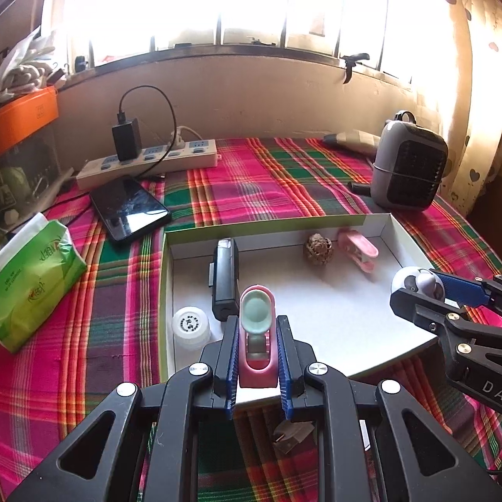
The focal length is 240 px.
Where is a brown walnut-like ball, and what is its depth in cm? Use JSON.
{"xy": [317, 249], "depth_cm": 20.8}
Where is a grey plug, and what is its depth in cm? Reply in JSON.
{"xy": [292, 435], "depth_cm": 11.6}
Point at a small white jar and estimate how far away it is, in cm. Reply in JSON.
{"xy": [190, 328], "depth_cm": 15.3}
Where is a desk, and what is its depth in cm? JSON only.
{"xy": [257, 193], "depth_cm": 30.5}
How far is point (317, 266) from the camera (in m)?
0.224
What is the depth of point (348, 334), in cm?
17.7
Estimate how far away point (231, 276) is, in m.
0.177
